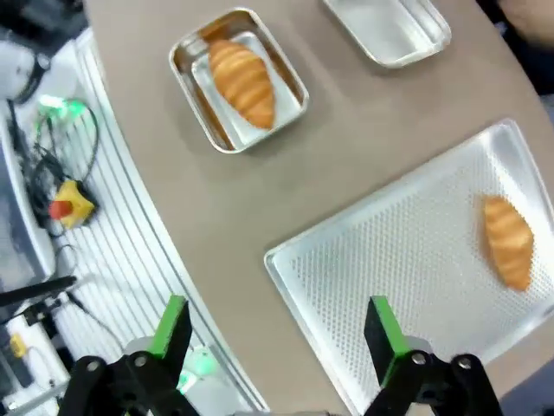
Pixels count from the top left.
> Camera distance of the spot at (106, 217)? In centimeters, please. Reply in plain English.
Seen from the camera, the spot at (106, 217) lies at a depth of 60.9 cm.
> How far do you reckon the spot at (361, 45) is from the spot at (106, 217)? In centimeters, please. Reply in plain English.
Between the spot at (361, 45) and the spot at (106, 217), the distance is 58.4 cm.
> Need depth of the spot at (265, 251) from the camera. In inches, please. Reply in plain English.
The camera sees the spot at (265, 251) at a depth of 16.3 in.
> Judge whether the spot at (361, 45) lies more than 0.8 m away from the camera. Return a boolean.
False
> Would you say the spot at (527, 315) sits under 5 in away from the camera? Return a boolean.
False
